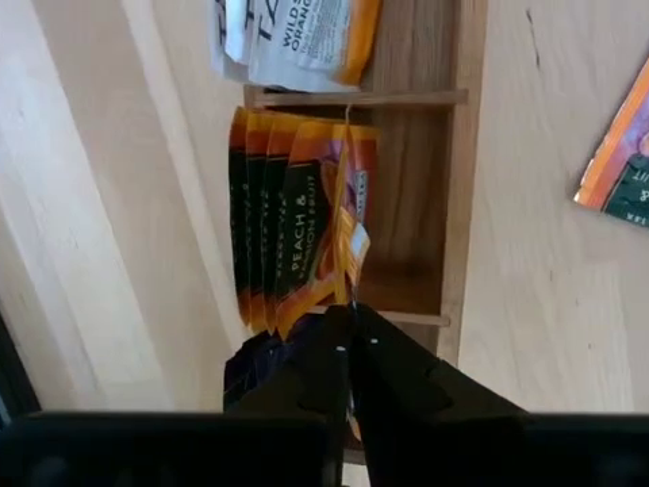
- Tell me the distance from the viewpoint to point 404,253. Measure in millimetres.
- about 200mm
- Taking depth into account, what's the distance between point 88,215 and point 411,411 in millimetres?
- about 223mm
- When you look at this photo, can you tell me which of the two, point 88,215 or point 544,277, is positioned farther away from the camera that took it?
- point 88,215
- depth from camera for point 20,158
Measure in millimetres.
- about 230mm
